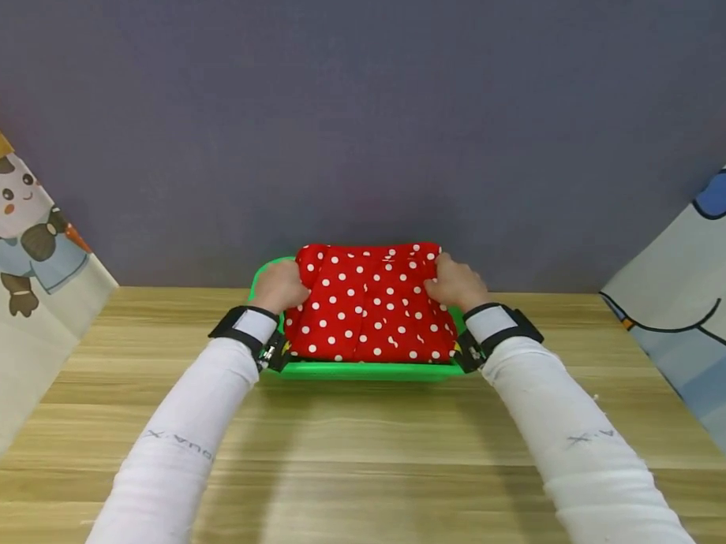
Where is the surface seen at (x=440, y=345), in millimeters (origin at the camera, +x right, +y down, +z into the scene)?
(112, 120, 551)

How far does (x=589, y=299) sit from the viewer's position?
797 mm

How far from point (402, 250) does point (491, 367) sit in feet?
0.911

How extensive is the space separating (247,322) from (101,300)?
489 millimetres

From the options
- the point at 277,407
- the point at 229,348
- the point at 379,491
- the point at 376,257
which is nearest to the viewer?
the point at 229,348

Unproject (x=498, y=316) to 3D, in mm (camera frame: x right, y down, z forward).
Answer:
(140, 52, 403)

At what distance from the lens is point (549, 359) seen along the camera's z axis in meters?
0.366

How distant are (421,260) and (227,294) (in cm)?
42.7

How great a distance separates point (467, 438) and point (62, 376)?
0.642 m

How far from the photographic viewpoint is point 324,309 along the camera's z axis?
21.74 inches

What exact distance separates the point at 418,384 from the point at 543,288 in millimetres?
388

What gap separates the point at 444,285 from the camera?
48.7 cm

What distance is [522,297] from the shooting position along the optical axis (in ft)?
2.612

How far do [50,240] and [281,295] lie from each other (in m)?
0.423

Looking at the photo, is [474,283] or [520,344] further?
[474,283]

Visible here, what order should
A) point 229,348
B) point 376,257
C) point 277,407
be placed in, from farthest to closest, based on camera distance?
1. point 376,257
2. point 277,407
3. point 229,348

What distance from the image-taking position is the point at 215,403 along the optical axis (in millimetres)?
317

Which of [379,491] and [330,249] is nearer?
[379,491]

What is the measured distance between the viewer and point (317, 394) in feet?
1.867

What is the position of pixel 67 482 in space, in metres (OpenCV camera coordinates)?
(-0.376, 0.299, 0.430)

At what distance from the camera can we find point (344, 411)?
0.554m

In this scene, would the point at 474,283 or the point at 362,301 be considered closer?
the point at 474,283

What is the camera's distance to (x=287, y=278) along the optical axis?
47.1 centimetres
